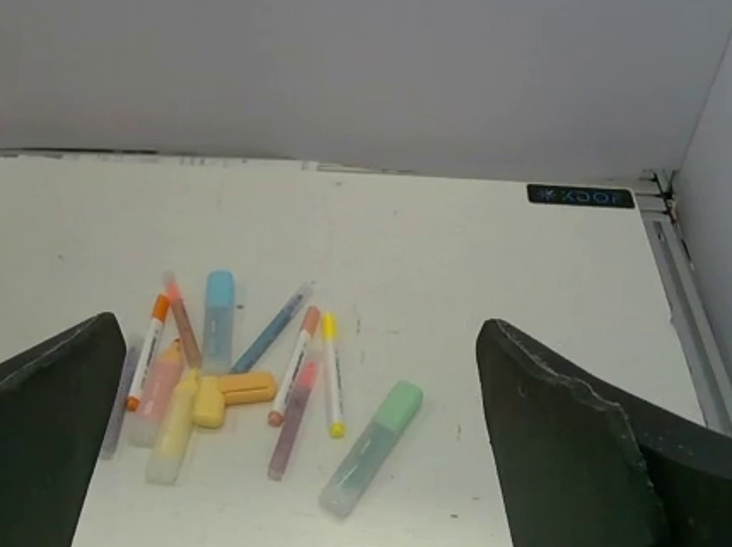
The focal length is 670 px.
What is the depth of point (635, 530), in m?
0.075
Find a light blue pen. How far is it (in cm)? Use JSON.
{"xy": [275, 328], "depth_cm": 59.3}
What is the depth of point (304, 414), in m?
0.530
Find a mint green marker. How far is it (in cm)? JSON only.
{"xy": [338, 498], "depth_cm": 47.5}
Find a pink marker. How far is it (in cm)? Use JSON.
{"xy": [301, 394], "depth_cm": 54.1}
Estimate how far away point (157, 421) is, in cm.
52.2
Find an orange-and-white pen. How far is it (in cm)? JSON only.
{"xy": [309, 326], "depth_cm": 59.2}
